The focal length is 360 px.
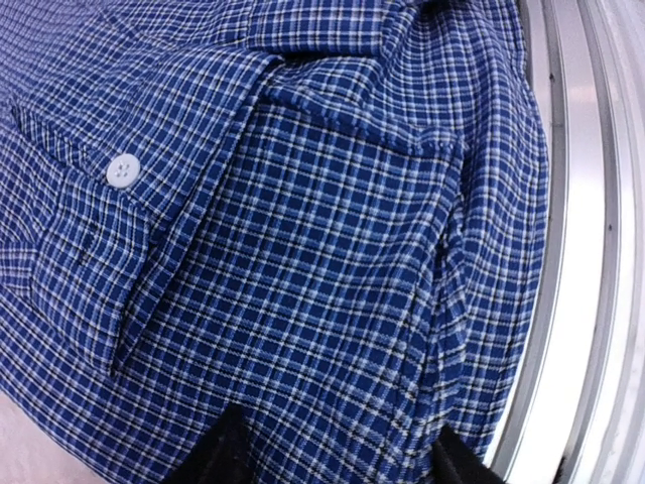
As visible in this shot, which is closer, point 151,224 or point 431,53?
point 151,224

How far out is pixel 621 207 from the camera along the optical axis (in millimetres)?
109

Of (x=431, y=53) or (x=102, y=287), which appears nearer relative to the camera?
(x=102, y=287)

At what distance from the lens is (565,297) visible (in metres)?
0.101

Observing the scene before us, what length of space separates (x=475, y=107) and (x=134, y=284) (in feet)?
0.435

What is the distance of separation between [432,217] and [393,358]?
4.3 cm

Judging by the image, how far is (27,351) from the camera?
9.4 centimetres

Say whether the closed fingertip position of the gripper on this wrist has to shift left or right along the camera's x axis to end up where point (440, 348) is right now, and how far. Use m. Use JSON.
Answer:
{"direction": "right", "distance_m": 0.031}

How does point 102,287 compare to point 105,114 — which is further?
point 105,114

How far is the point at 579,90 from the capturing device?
0.127 m

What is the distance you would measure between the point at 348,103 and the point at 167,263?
0.253 ft

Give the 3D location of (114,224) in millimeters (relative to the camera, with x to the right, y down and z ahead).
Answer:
(-68, -6, 102)

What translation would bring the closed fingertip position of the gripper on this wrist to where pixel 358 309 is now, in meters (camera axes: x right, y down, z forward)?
(0.009, -0.032, 0.005)

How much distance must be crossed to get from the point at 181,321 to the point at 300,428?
1.93 inches

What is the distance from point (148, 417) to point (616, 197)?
192 mm

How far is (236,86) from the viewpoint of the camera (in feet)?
0.359

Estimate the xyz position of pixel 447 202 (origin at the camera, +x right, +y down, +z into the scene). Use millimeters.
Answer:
(38, -12, 105)

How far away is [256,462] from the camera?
0.090m

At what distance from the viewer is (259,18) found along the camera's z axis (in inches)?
4.67

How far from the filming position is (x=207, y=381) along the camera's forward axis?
99mm

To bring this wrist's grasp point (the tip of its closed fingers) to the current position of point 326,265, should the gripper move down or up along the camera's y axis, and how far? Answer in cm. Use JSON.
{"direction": "up", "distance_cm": 4.4}

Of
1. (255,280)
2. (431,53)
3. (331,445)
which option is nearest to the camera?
(331,445)

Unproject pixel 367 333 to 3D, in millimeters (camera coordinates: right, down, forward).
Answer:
(12, 25, 94)

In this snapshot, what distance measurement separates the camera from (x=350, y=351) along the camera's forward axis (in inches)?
3.73

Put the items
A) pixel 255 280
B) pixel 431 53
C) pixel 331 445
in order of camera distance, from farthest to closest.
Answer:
pixel 431 53 → pixel 255 280 → pixel 331 445

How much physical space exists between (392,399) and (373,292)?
0.099ft

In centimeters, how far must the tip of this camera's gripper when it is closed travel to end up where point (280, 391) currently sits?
1.6
